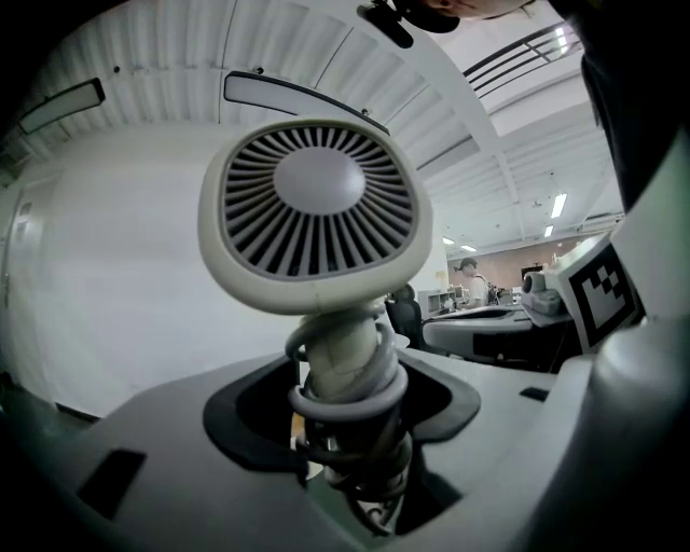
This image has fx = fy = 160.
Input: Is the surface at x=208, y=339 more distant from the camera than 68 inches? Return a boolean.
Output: false
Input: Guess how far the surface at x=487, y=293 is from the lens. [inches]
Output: 49.8 inches
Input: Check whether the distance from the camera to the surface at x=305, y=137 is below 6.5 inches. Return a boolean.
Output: true
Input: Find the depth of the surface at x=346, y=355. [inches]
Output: 3.0 inches
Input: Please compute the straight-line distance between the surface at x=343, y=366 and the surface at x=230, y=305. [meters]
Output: 1.208 meters
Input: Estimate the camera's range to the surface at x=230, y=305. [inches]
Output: 38.1 inches
